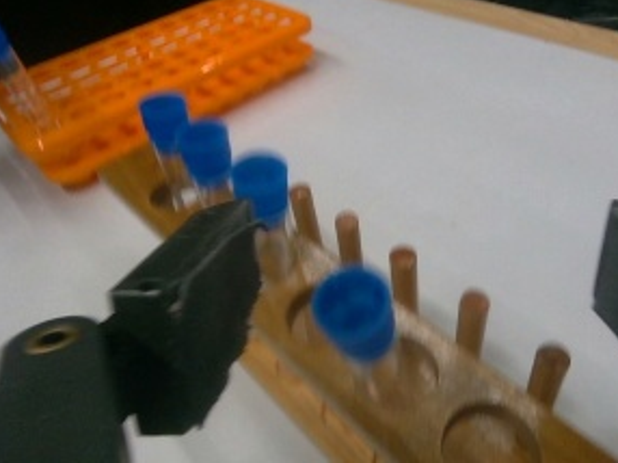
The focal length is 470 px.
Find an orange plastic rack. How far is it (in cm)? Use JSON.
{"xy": [219, 48], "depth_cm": 38.5}
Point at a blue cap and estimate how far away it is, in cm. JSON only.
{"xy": [353, 303], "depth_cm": 9.7}
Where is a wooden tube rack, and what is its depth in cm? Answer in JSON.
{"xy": [474, 420], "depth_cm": 11.8}
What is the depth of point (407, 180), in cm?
31.6
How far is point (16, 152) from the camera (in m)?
0.381
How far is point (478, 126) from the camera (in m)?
0.354
